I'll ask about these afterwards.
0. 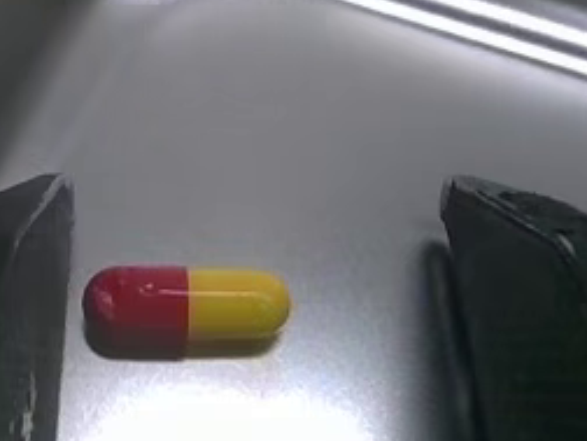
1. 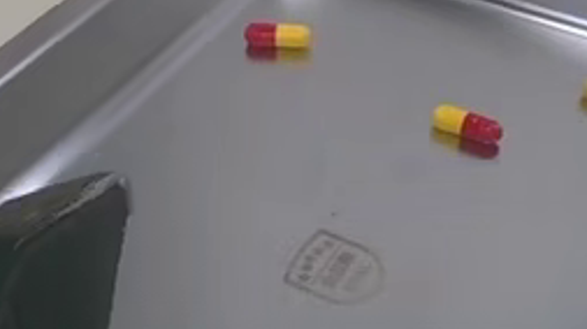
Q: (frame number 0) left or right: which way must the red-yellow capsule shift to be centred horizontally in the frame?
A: right
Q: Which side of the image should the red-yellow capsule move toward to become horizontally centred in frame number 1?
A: left
